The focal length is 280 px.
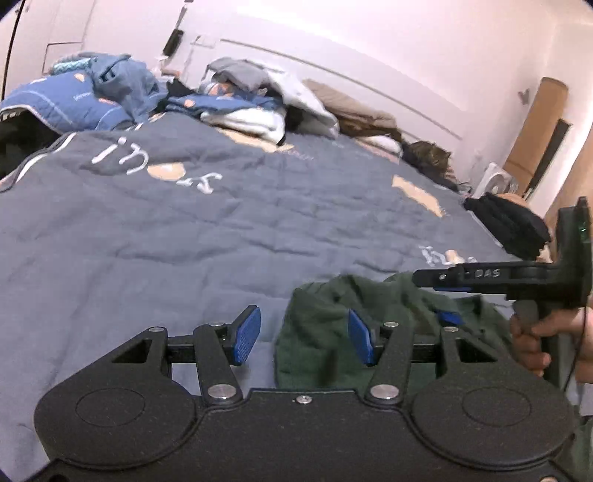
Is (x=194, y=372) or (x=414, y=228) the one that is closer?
(x=194, y=372)

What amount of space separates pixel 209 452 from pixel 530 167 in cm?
238.3

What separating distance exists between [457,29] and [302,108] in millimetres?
1548

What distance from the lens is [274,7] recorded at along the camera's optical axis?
1.195m

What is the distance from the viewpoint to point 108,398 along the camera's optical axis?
4.7 centimetres

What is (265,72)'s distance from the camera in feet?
2.601

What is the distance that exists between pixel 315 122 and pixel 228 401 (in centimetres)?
106.7

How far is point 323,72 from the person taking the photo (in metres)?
1.406

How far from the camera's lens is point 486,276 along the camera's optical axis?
195 mm

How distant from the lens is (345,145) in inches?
41.79

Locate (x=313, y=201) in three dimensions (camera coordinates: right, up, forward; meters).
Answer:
(0.015, 0.075, 0.472)

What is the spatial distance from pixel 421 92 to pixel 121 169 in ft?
5.878

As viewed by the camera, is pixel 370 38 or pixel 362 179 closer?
pixel 362 179

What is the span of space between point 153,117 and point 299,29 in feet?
3.779

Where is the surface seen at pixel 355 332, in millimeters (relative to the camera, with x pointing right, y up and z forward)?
(23, -40, 121)

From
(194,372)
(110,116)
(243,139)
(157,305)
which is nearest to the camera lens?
(194,372)

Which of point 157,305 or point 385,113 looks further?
point 385,113

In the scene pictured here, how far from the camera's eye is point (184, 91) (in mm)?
838

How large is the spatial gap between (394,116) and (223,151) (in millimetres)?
1430

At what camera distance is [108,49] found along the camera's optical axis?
1.183m

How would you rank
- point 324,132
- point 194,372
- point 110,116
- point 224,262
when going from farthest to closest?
1. point 324,132
2. point 110,116
3. point 224,262
4. point 194,372

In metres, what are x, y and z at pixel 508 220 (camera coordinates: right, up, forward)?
(0.770, 0.096, 0.841)

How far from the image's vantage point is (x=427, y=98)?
152.2cm
